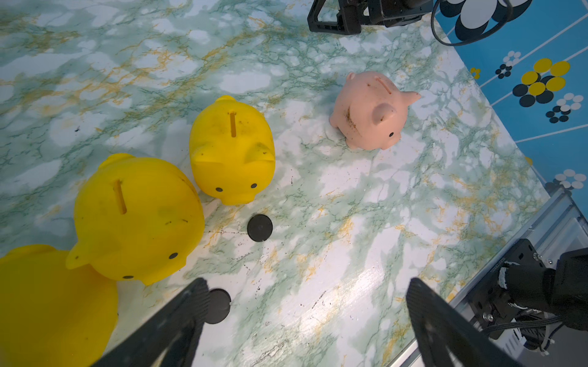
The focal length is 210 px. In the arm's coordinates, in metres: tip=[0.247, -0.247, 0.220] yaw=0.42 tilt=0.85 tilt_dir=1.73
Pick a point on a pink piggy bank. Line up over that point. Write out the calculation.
Pink piggy bank: at (371, 110)
Spot straight below the gripper: (261, 263)
Offset right in the picture ≈ 0.128 m
Offset up in the picture ≈ 0.187 m
Picture right, in the arm's axes = (cos(yaw), sin(yaw)) = (cos(0.42), sin(0.42)) = (0.913, 0.408)
Picture up, in the arm's axes = (-sin(yaw), cos(yaw)) = (-0.408, 0.913)
Move = offset right × picture right + offset up × picture up = 0.128 × (0.913, 0.408) + 0.187 × (-0.408, 0.913) = (0.041, 0.223) m
Goal = tip + move = (0.247, -0.247) + (0.041, 0.223) = (0.288, -0.024) m
Length of the move = √(0.041² + 0.223²) = 0.227 m
Lined up to begin with (within 0.02 m)? 0.227 ≥ 0.02, so no
